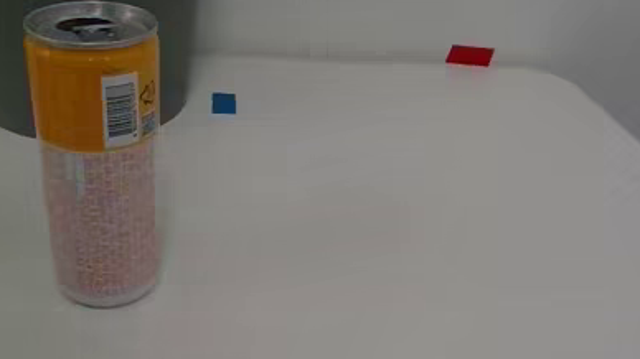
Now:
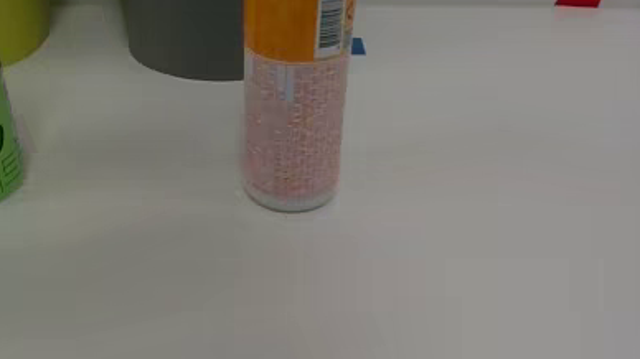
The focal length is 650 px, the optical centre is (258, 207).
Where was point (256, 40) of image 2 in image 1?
[44, 125]
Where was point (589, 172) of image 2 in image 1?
[444, 259]
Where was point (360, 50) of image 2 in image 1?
[231, 108]
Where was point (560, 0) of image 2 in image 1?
[450, 58]
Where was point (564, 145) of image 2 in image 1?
[424, 226]
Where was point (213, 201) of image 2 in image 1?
[17, 293]
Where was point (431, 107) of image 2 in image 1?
[291, 178]
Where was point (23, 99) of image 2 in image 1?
out of view
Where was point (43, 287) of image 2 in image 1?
out of view
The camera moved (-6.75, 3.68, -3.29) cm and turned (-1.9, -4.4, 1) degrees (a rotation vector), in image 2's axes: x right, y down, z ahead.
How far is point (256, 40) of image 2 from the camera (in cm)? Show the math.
In image 1: (44, 125)
Lens distortion: small
Corrected for the turn = (44, 125) rotated by (1.9, 4.4, -1) degrees = (96, 108)
Shift in x = 96 - 256 = -160 px
Pixels from centre = 96 - 258 = -162 px
Depth = (focal length * move right - pixels from centre * move ahead) / shift = (650 * (-6.75) - (-162) * (-3.29)) / (-160) = (-4387.5 - 532.98) / (-160) = -4920.48 / (-160) = 30.8 cm
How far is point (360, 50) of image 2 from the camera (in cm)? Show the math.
In image 1: (231, 108)
Lens distortion: small
Corrected for the turn = (231, 108) rotated by (1.9, 4.4, -1) degrees = (279, 86)
Shift in x = 279 - 360 = -81 px
Pixels from centre = 279 - 258 = 21 px
Depth = (focal length * move right - pixels from centre * move ahead) / shift = (650 * (-6.75) - 21 * (-3.29)) / (-81) = (-4387.5 - (-69.09)) / (-81) = -4318.41 / (-81) = 53.3 cm
